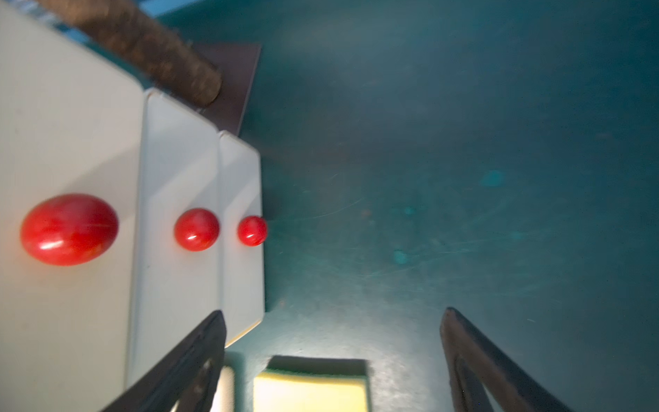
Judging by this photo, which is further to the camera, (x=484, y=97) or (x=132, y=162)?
(x=484, y=97)

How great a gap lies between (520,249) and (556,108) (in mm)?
137

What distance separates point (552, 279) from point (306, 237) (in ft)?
0.786

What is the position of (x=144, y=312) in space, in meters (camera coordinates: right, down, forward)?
(-0.116, 0.062, 0.148)

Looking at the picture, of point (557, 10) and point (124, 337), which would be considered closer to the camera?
point (124, 337)

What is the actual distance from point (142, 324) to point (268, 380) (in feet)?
0.499

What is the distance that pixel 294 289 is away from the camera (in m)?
0.275

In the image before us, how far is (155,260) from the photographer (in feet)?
0.523

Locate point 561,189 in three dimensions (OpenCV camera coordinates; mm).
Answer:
(219, -14, 222)

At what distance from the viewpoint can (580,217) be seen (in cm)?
21.6

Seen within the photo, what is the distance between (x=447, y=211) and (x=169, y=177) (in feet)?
0.839

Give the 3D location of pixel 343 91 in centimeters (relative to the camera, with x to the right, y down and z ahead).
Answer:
(1.8, -13.5, 29.2)

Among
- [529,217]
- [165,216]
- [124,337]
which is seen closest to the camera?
[124,337]

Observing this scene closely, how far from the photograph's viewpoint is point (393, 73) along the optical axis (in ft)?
0.913

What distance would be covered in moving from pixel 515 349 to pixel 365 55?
1.081 ft

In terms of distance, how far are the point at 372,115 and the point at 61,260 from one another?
27.6 centimetres

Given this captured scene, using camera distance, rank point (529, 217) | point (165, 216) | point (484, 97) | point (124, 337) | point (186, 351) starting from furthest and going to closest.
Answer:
1. point (484, 97)
2. point (529, 217)
3. point (165, 216)
4. point (124, 337)
5. point (186, 351)

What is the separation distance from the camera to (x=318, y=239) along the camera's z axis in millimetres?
276

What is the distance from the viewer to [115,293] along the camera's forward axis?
13.5 centimetres

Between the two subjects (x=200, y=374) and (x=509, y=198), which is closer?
(x=200, y=374)

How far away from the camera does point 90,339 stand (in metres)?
0.123

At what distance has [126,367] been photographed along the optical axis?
13.6cm

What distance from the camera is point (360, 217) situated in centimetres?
26.6
